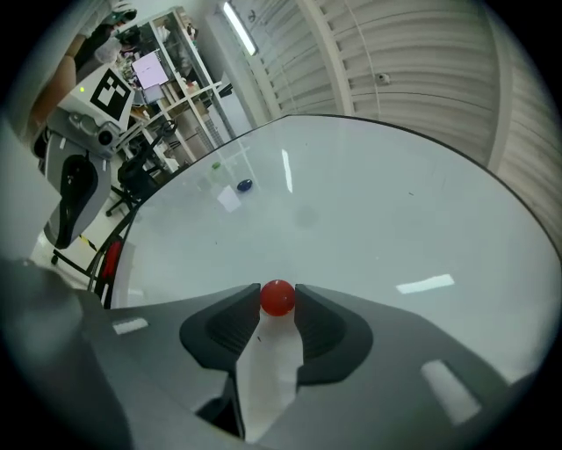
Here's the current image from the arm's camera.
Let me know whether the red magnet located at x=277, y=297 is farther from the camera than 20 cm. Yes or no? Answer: No.
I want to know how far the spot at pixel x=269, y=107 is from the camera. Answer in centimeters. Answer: 218.2 cm.
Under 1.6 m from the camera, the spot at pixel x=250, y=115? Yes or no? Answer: No.
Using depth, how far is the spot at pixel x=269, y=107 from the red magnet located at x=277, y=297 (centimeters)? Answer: 316.9 cm.
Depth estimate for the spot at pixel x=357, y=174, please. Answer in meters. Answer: 0.182 m.
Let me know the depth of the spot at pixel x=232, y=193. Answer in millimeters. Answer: 235 mm.
